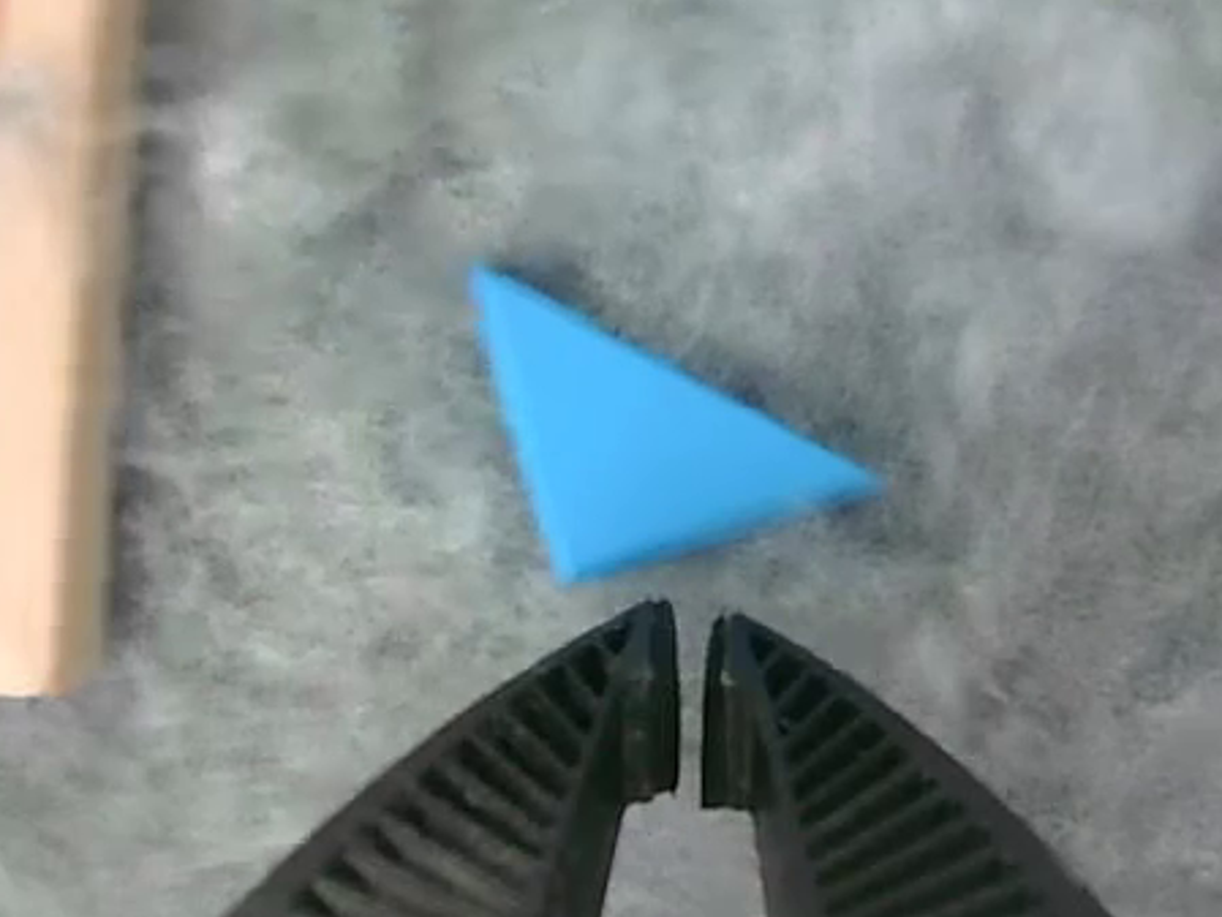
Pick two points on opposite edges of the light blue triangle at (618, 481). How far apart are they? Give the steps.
Real size ≈ 2.4 cm
Opposite edges: (564, 582), (679, 369)
Size in the image = √((679 - 564)² + (582 - 369)²) = 242 px
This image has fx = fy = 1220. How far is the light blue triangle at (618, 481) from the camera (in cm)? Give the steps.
Distance from the camera = focal length × real size / size in the image = 1220 × 2.4 / 242 = 12.1 cm
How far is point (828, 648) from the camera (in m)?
0.14
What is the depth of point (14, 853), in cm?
13.2
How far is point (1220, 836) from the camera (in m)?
0.14
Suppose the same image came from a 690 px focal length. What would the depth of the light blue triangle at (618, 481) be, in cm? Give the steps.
Distance from the camera = focal length × real size / size in the image = 690 × 2.4 / 242 = 6.8 cm
